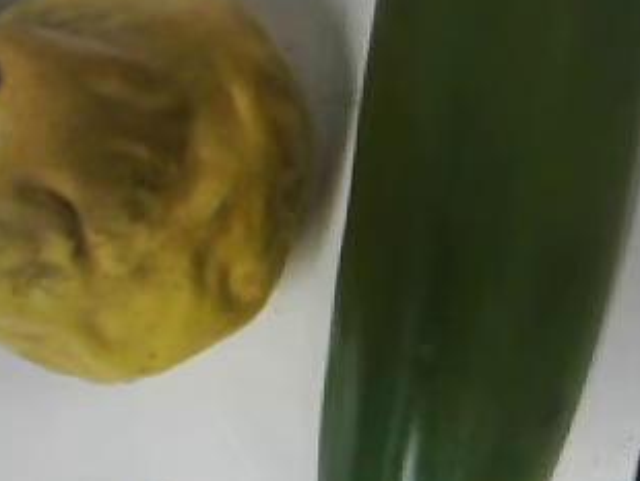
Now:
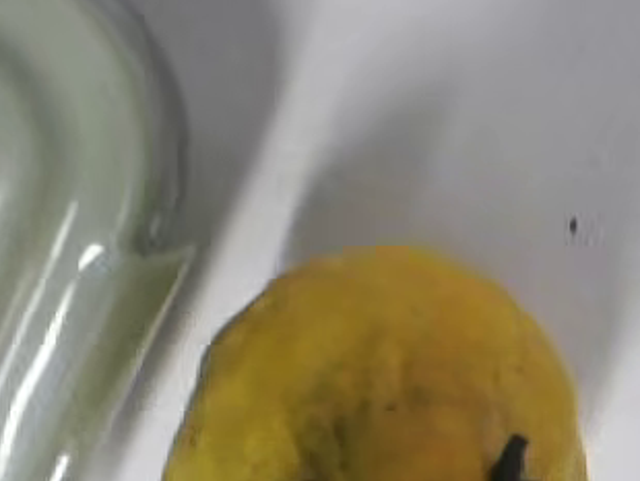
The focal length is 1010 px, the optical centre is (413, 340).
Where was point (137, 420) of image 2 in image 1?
hidden
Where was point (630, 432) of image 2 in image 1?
hidden
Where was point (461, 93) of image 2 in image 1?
out of view
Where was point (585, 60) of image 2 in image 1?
out of view
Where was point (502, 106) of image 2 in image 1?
out of view
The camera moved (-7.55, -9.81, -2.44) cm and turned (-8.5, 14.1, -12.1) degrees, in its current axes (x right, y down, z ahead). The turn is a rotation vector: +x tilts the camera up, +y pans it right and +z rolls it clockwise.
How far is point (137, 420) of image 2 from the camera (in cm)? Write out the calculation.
In image 1: hidden, so can't triangulate
Estimated depth ≈ 21.7 cm
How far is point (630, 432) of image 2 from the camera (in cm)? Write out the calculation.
In image 1: hidden, so can't triangulate
Estimated depth ≈ 20.7 cm
